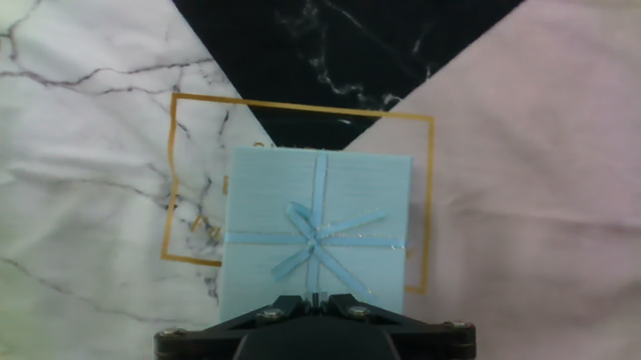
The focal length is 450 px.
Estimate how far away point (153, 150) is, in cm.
44.5
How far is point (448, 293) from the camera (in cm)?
44.0
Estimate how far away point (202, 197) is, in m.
0.444
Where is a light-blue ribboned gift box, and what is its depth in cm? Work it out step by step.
Position in the image: (318, 200)
Endpoints: (227, 232), (405, 243)
Apparent size = sqrt((405 - 227)^2 + (243 - 232)^2) = 178 px
Actual size: about 14.7 cm
Distance from the camera = focal length * actual size / apparent size = 450 * 14.7 / 178 = 37.2 cm
